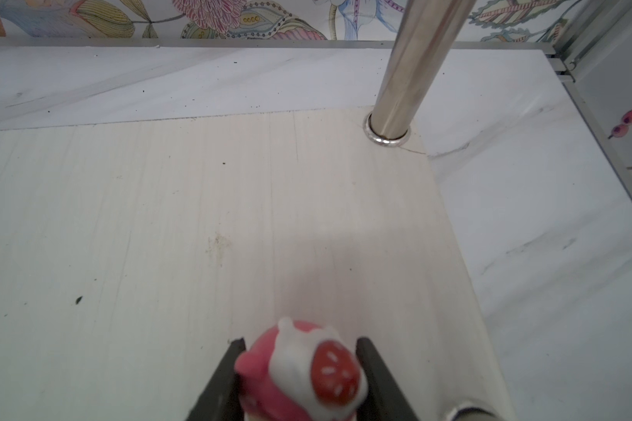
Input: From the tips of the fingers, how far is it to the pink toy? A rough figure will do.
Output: Right now, the pink toy is 35 mm from the gripper tips.
